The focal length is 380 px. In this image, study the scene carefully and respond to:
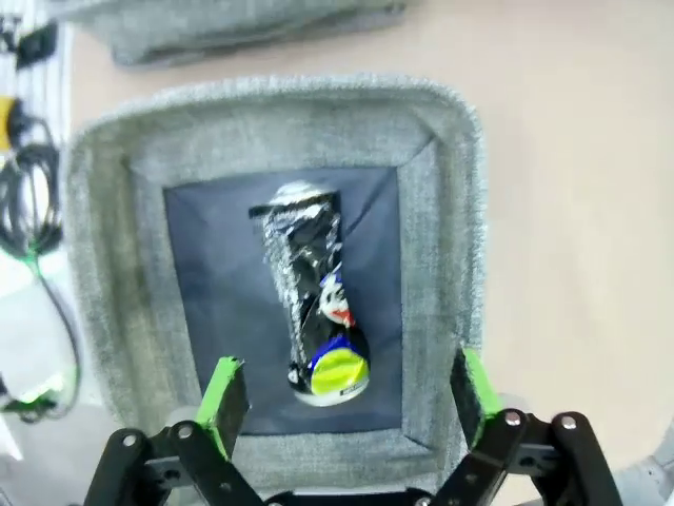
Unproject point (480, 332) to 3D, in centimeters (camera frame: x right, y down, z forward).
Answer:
(7.4, 3.7, 18.7)

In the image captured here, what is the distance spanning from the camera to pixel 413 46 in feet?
0.759

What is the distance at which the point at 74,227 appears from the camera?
174 millimetres

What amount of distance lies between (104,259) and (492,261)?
26.0cm

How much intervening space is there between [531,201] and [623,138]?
0.369ft

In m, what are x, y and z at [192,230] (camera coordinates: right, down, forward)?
(-0.102, -0.021, 0.253)

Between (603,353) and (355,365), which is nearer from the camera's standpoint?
(355,365)

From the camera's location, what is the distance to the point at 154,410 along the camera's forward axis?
9.75 inches

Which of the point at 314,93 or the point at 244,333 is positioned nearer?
the point at 314,93

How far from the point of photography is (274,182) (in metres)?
0.247

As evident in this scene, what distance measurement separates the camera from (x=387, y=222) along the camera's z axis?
25.1cm

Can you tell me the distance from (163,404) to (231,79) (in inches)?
9.80

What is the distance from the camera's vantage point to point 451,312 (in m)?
0.246

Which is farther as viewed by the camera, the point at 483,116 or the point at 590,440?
the point at 483,116

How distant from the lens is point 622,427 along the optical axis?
0.303 metres

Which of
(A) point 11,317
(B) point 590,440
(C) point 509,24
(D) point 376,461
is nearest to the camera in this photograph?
(B) point 590,440

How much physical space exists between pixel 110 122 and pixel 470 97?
0.228 m

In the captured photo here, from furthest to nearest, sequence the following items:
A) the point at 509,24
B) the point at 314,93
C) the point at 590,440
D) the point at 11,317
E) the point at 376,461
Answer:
the point at 11,317 > the point at 376,461 > the point at 509,24 > the point at 314,93 > the point at 590,440

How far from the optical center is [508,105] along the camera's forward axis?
9.46 inches

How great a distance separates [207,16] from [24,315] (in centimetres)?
44.7

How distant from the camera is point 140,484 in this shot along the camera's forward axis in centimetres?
7.5

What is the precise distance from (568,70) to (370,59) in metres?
0.158

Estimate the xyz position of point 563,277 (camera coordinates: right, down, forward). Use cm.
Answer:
(18.1, 1.4, 26.8)
